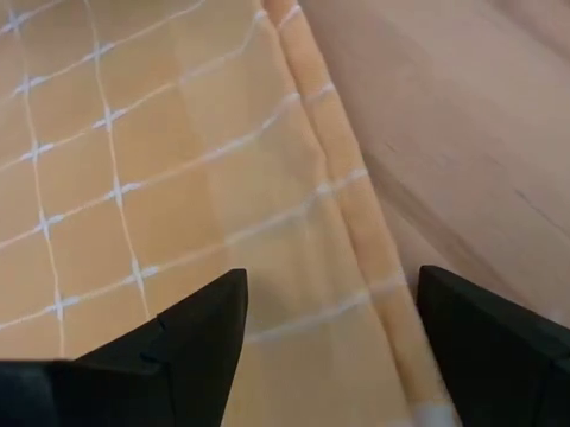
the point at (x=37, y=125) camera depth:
16.2 cm
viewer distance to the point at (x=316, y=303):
11.1 cm
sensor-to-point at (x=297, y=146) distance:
12.3 cm
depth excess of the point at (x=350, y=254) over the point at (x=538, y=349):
5.1 cm
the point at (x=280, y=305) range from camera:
11.5 cm
